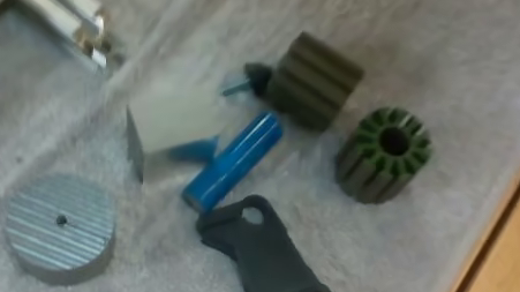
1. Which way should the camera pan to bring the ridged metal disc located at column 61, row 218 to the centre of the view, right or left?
left
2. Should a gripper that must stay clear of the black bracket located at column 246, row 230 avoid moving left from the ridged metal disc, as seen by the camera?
no
